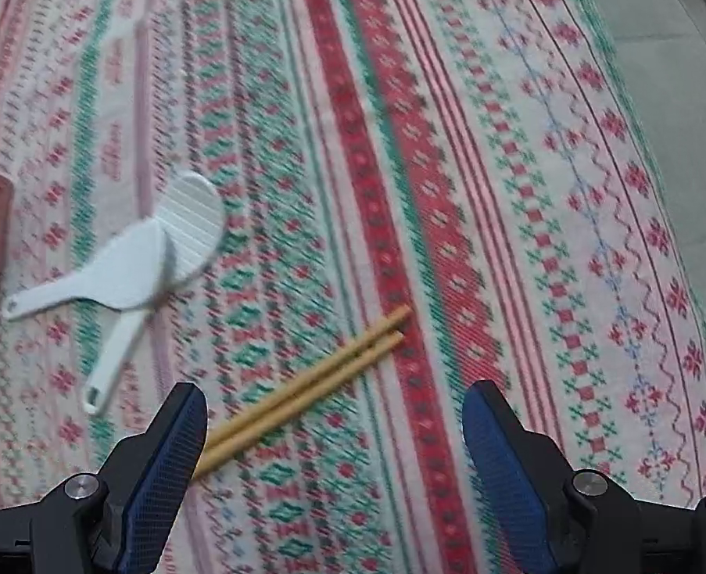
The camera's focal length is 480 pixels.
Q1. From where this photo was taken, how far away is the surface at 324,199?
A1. roughly 22.3 cm

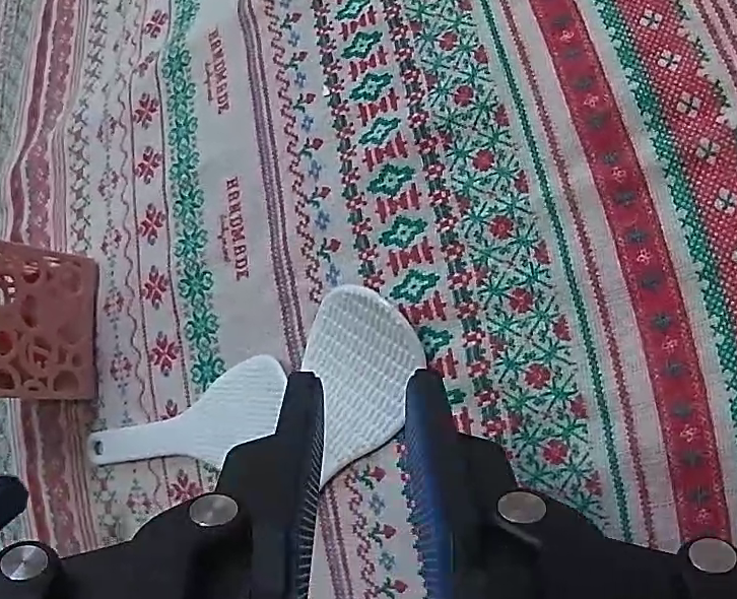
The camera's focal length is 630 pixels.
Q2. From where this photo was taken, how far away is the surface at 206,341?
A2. roughly 24.1 cm

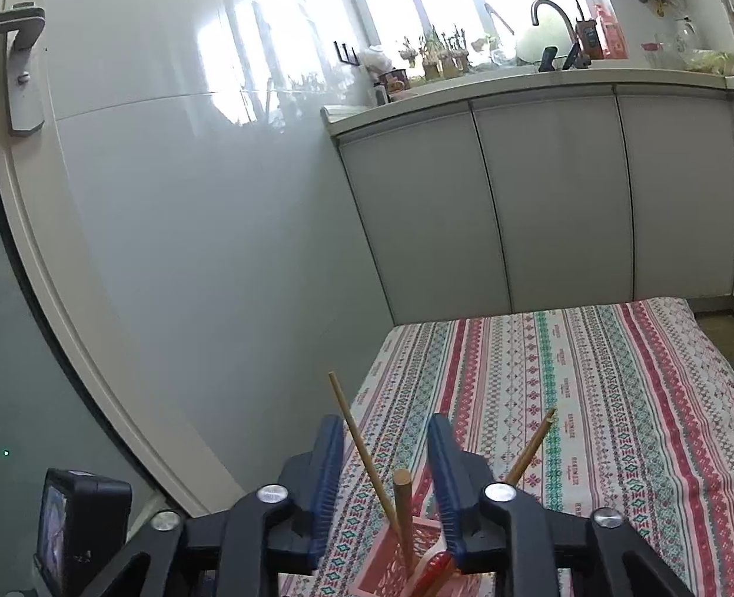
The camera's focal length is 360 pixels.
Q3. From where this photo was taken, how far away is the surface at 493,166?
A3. roughly 89.8 cm

